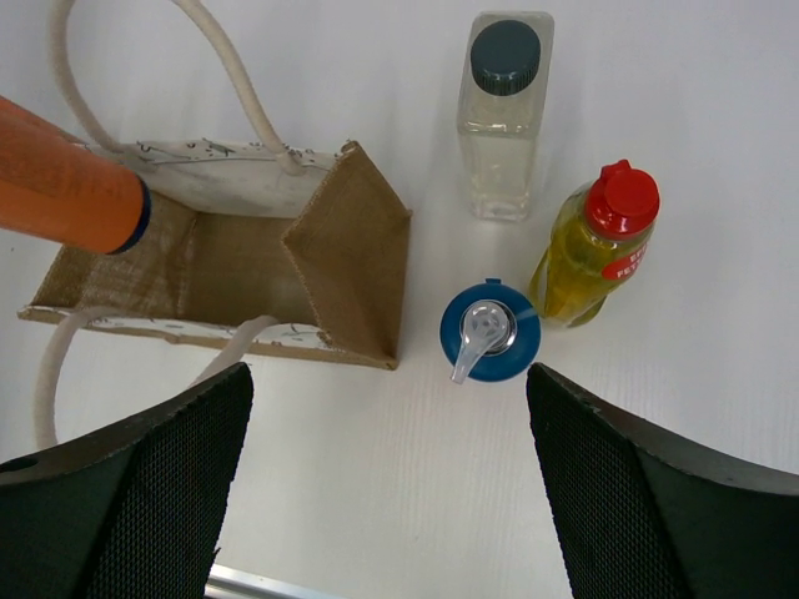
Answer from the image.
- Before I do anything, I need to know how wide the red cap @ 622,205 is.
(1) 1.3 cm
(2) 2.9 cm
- 2
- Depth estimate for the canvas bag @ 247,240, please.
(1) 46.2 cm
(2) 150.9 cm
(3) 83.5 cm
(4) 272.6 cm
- 1
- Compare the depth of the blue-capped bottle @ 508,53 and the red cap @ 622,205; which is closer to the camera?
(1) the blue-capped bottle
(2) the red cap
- 2
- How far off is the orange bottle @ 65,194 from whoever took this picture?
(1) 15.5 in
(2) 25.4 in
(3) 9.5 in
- 3
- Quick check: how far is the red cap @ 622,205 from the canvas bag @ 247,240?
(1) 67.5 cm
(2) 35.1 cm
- 2
